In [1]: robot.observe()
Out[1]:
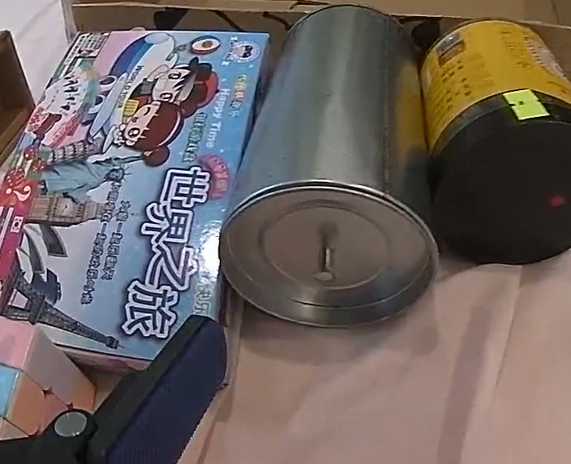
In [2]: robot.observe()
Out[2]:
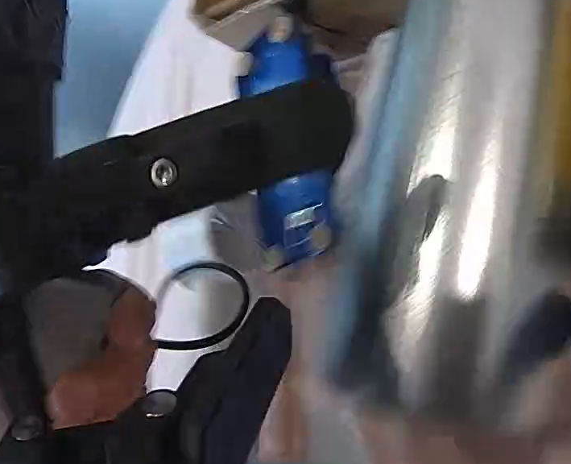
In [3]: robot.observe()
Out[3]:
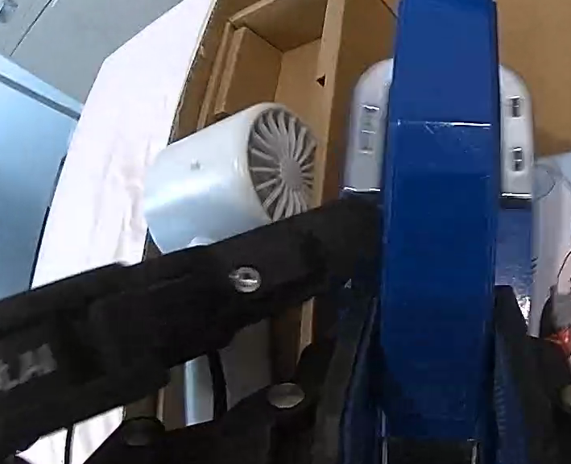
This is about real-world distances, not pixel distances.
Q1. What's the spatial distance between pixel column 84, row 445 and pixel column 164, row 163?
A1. 0.306 meters.

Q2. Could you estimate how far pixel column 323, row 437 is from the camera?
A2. 0.076 meters.

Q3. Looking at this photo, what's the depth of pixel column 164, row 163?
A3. 0.187 meters.

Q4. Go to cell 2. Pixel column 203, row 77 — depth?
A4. 0.586 meters.

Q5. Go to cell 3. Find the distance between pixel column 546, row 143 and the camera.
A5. 0.165 meters.

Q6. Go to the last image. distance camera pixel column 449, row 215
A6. 0.103 meters.

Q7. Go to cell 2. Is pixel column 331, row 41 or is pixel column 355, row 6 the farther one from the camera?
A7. Pixel column 331, row 41.

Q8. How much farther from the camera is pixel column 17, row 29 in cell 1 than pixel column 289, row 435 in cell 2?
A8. 0.265 meters.

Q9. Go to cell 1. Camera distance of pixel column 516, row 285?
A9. 0.273 meters.

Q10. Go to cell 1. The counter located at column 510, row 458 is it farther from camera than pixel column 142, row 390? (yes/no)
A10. Yes.

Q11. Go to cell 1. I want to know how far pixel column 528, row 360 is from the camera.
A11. 0.243 meters.

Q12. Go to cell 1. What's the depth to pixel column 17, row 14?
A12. 0.631 meters.

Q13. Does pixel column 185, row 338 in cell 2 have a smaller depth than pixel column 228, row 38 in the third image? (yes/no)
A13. No.

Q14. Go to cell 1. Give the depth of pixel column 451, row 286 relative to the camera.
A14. 0.280 meters.

